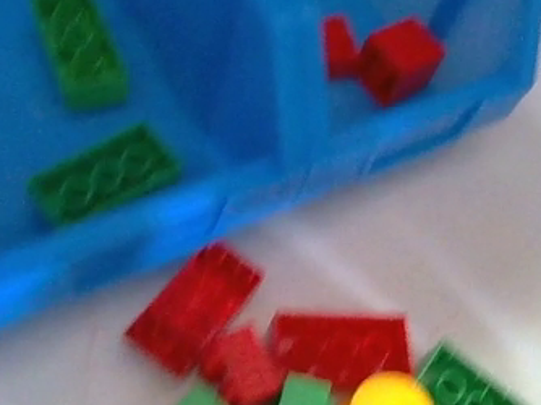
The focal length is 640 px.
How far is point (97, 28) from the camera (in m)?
0.327
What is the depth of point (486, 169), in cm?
39.3
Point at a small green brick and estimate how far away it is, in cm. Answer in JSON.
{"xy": [80, 47], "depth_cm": 31.8}
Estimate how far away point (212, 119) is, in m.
0.323
